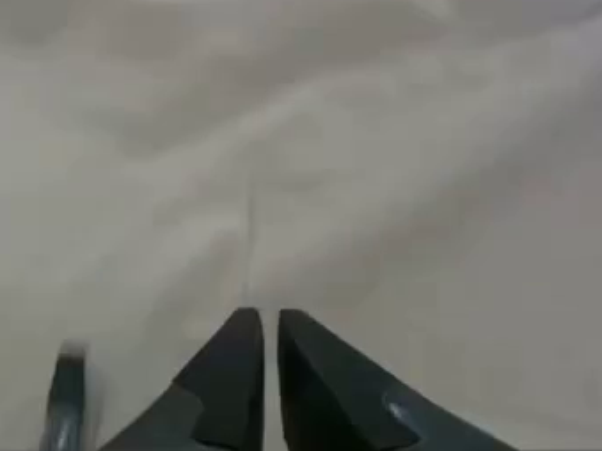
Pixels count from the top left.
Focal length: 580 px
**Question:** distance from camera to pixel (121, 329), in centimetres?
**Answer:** ~19.8 cm.

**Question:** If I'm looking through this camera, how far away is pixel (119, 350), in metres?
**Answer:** ~0.193 m.

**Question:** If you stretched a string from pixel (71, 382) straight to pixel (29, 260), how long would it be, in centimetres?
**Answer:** ~5.6 cm.

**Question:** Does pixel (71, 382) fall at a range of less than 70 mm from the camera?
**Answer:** No.

